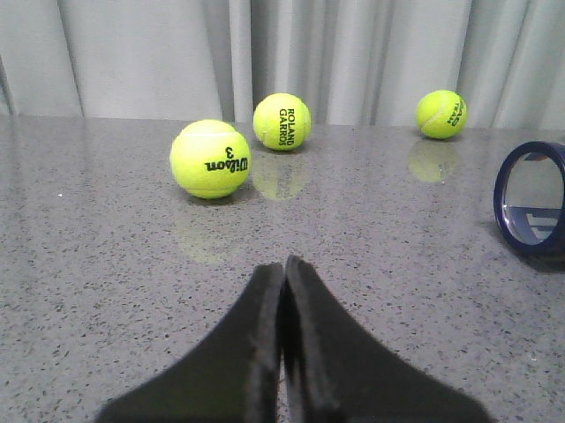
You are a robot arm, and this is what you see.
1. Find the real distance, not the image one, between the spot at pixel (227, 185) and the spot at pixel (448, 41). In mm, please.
440
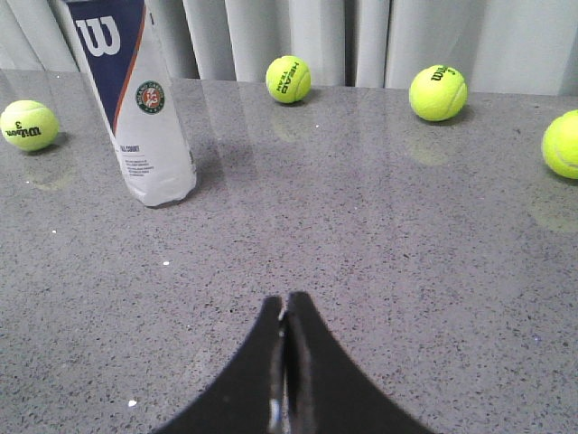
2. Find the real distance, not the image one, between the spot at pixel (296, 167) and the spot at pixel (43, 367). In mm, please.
315
